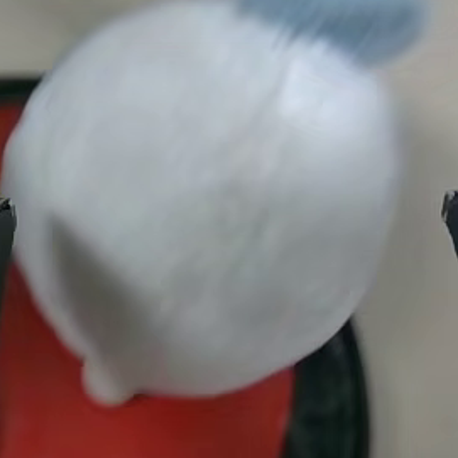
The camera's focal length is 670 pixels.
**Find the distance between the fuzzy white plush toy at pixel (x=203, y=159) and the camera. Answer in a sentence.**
Along the camera's viewing axis, the fuzzy white plush toy at pixel (x=203, y=159) is 10.0 centimeters out.

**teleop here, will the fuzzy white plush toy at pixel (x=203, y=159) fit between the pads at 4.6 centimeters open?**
no

